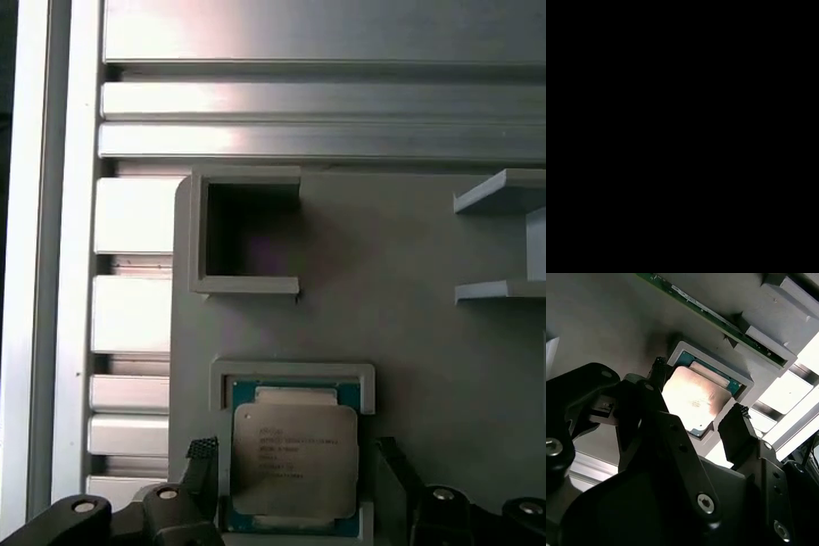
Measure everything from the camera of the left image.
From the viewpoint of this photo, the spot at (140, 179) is 0.184 m away.
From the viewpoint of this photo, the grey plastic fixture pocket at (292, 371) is 0.158 m away.
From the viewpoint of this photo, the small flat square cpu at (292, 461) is 0.152 m away.
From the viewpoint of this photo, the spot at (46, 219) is 0.184 m away.
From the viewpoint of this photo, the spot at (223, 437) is 0.165 m away.
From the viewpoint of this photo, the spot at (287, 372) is 0.158 m away.
